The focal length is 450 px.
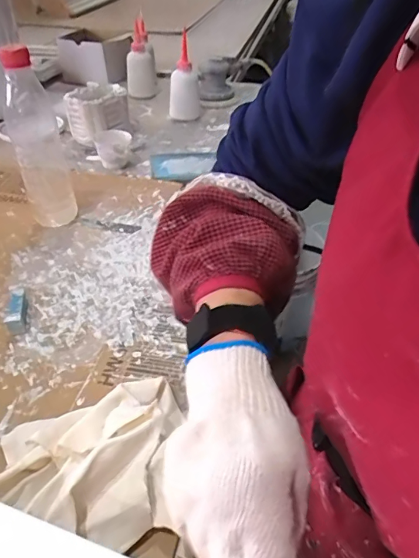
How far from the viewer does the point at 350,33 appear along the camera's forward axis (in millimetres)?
216

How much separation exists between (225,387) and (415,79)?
7.06 inches

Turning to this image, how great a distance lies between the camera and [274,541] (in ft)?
0.673

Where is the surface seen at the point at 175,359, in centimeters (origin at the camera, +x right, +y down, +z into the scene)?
(-3.4, 8.0, 44.6)

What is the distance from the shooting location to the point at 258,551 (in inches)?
8.06

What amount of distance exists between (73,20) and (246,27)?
0.709m

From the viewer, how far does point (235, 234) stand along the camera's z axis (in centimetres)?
32.1

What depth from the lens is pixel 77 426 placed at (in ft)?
1.143

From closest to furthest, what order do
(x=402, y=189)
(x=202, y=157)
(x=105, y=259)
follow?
(x=402, y=189) → (x=105, y=259) → (x=202, y=157)

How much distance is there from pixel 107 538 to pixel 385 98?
0.312m

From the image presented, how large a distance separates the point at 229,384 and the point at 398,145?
154 mm

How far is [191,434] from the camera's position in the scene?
0.822 ft

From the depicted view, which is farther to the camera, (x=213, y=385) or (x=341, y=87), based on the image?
(x=213, y=385)

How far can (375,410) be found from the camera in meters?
0.176

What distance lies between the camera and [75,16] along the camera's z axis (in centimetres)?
178.0

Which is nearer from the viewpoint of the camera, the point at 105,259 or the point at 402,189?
the point at 402,189

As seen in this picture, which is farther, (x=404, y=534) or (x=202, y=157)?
(x=202, y=157)

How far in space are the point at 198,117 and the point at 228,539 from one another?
887 mm

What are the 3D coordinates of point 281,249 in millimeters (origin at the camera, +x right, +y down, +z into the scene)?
(51, -20, 316)

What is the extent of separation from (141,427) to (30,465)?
8.4 centimetres

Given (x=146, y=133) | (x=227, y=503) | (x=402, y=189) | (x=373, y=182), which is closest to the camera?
(x=402, y=189)

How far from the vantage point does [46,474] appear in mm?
337

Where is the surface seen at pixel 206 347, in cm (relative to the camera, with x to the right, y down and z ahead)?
(-0.2, 4.3, 27.9)
